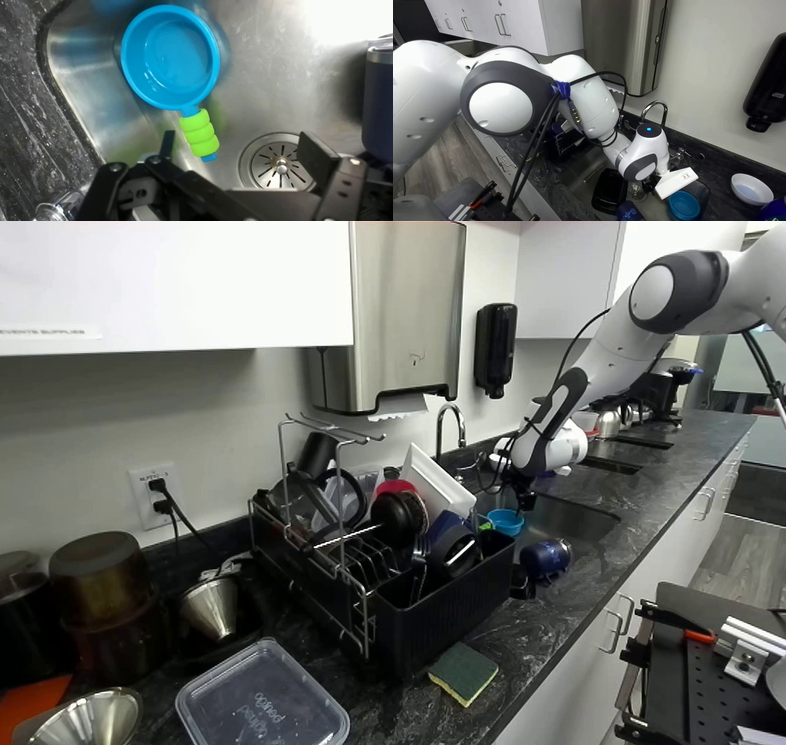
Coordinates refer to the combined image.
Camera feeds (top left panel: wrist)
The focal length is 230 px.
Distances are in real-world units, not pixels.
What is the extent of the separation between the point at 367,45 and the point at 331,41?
3.4 centimetres

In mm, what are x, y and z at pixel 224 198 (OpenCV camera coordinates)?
(10, 31, 80)

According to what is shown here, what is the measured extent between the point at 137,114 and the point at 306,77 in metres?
0.215

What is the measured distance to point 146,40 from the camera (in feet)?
0.939

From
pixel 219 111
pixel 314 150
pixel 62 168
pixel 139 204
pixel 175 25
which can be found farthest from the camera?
pixel 219 111

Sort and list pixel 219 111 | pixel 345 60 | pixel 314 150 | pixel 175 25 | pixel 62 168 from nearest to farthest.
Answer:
pixel 314 150, pixel 62 168, pixel 345 60, pixel 175 25, pixel 219 111

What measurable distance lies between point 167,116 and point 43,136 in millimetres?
149

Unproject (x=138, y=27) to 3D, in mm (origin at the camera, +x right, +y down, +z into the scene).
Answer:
(-67, -97, 261)

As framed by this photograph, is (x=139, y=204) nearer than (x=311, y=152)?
Yes

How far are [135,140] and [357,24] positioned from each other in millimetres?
279

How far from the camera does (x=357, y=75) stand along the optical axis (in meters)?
0.248

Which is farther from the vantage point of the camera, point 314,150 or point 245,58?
point 245,58

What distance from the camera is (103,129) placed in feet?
0.791

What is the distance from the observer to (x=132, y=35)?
0.856 feet

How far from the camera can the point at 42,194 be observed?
0.245 meters

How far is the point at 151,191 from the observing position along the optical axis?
0.116 metres

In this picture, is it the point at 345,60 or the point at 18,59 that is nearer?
the point at 18,59

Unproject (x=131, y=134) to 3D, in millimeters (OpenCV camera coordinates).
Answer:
(-81, 28, 280)

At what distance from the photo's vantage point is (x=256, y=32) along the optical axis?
10.49 inches

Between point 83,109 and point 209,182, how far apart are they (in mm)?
181

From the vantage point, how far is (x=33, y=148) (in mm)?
227

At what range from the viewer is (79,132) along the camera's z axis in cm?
21.3

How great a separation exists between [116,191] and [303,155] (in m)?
0.123
